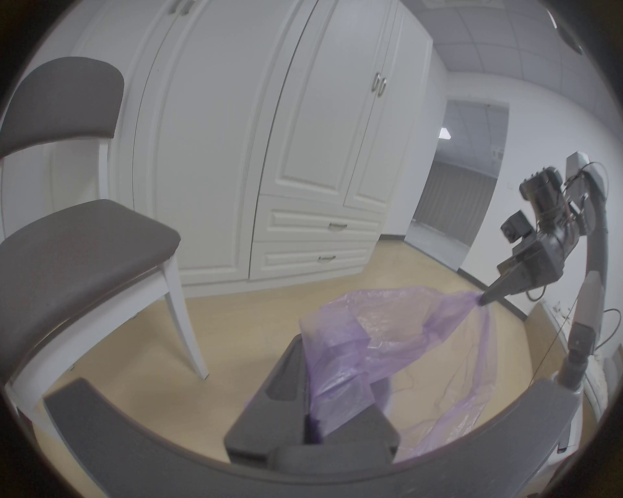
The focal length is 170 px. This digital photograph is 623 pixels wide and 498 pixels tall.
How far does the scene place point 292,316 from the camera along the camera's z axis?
67.6 cm

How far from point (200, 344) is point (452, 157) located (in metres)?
7.234

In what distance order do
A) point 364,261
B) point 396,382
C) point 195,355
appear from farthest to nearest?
point 364,261, point 396,382, point 195,355

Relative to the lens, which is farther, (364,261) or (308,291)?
(364,261)

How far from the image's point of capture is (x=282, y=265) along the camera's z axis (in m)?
0.752

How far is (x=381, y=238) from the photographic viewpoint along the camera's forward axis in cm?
212.2

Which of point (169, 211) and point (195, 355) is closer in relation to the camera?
point (195, 355)

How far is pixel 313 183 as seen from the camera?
633 mm

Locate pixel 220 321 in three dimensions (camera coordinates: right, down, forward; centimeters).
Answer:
(-33.8, 26.9, 55.4)

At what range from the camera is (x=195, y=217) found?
467 millimetres

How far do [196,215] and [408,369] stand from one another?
0.956 m

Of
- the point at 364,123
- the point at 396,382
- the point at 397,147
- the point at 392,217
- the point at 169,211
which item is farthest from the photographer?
the point at 392,217

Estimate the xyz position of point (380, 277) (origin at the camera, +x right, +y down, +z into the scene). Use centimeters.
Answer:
(51.6, 20.4, 118.4)

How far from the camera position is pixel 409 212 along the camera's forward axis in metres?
2.201

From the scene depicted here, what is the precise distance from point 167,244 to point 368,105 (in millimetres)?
842

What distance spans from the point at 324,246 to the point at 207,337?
25.02 inches

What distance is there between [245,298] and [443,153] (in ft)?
23.021

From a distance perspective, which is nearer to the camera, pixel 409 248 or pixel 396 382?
pixel 396 382

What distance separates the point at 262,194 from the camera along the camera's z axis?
55.0cm

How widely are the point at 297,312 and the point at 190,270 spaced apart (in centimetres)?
46.4

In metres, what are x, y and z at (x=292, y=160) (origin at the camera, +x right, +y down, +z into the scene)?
(-0.065, -0.312, 0.544)

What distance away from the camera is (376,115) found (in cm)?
60.2

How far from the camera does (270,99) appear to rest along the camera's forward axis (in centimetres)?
39.8
